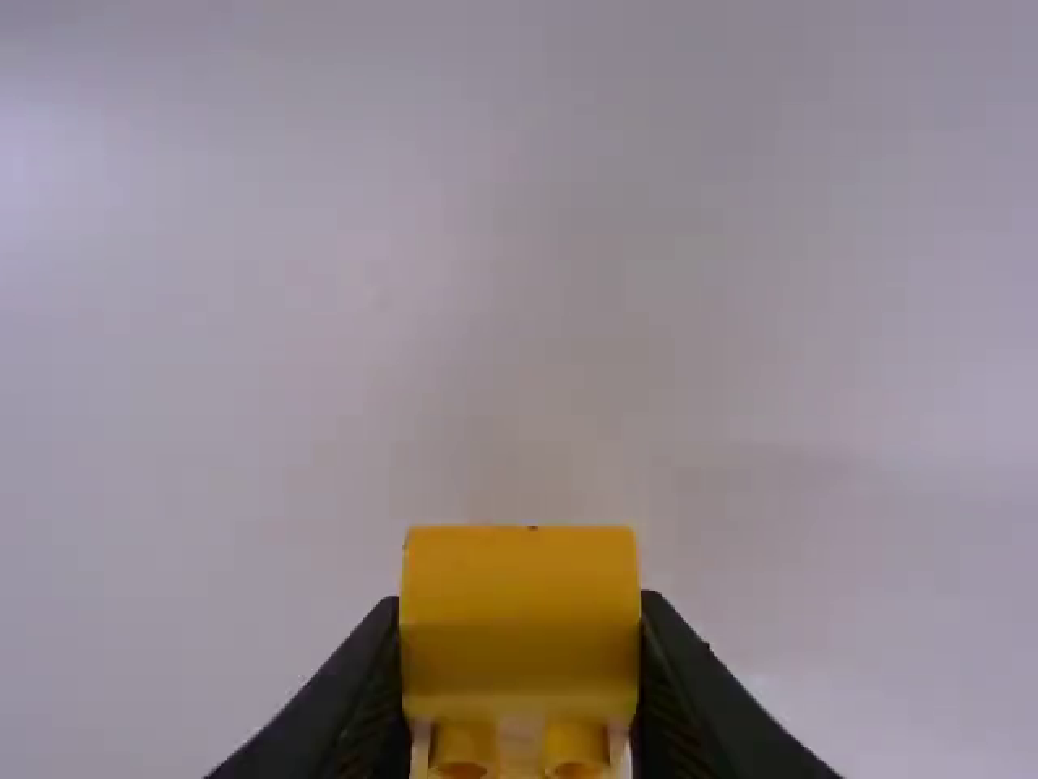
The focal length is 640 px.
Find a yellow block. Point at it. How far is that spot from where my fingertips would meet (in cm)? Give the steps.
Where the fingertips would meet: pixel (525, 630), depth ~ 9.5 cm
Yellow block: pixel (521, 617), depth ~ 8.3 cm
Forward = object depth - fingertip depth = 8.3 - 9.5 = -1.2 cm
Right of the fingertips ~ -0.1 cm
Down from the fingertips ~ -0.6 cm
Total distance = sqrt(forward**2 + right**2 + down**2) = sqrt((-1.2)**2 + (-0.1)**2 + (-0.6)**2) = 1.3 cm
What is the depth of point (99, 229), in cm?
13.0
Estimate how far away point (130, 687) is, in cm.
16.5
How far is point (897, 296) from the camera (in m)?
0.128
